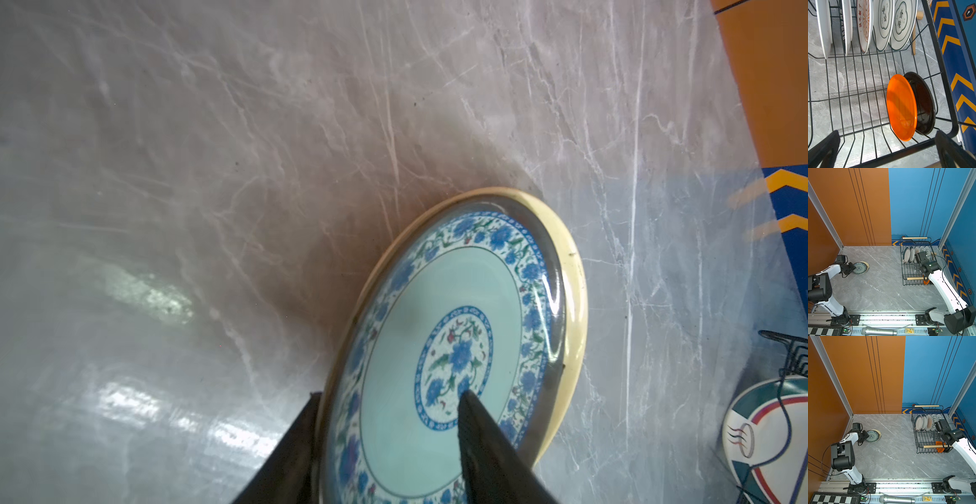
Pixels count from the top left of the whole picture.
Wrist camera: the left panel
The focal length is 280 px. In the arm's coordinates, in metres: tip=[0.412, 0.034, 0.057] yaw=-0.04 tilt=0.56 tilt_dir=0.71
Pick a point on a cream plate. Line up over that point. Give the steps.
Cream plate: at (572, 283)
Where the gripper would land: (352, 353)
Error right in the image ~ 0.118 m
Error up in the image ~ 0.026 m
Image right, in the arm's axes = (cos(yaw), sin(yaw)) = (cos(-0.04), sin(-0.04)) = (0.999, -0.040)
Image up, in the arm's axes = (-sin(yaw), cos(yaw)) = (0.040, 0.999)
Move = error right * image right + error up * image up = 0.118 * (0.999, -0.040) + 0.026 * (0.040, 0.999) = (0.119, 0.021) m
Goal = tip + move = (0.412, 0.034) + (0.119, 0.021) = (0.531, 0.055) m
Distance to move = sqrt(0.119**2 + 0.021**2) = 0.121 m
Lined up before the move (within 0.02 m)? 0.121 >= 0.02, so no
